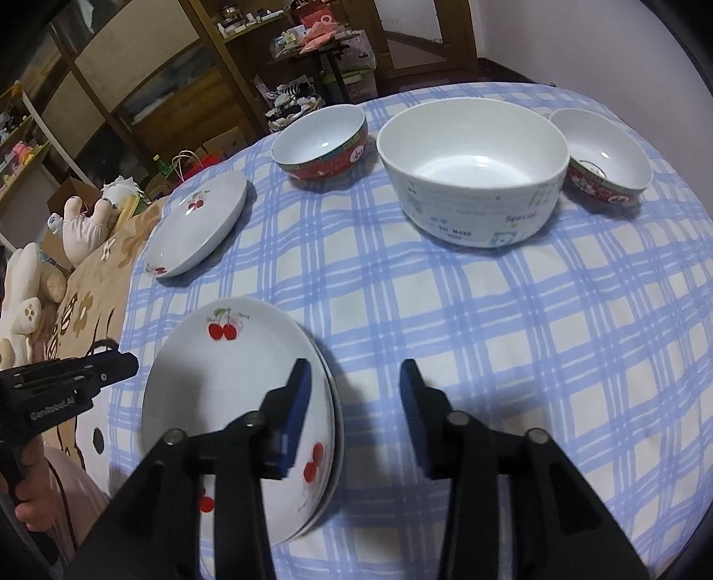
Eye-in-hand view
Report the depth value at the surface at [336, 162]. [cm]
24 cm

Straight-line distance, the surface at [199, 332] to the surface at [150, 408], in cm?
8 cm

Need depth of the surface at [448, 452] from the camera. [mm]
65 mm

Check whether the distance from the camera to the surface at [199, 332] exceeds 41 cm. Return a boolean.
False

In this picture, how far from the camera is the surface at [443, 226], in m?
0.17 m

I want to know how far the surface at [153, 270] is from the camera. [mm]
290 mm

